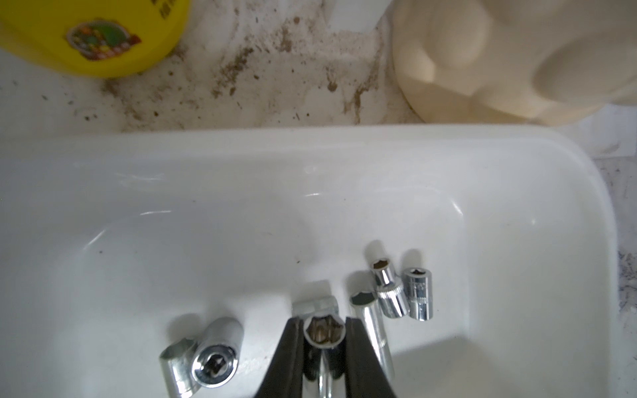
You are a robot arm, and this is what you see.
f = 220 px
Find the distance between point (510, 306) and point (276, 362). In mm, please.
approx. 141 millimetres
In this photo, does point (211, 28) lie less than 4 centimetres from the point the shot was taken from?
no
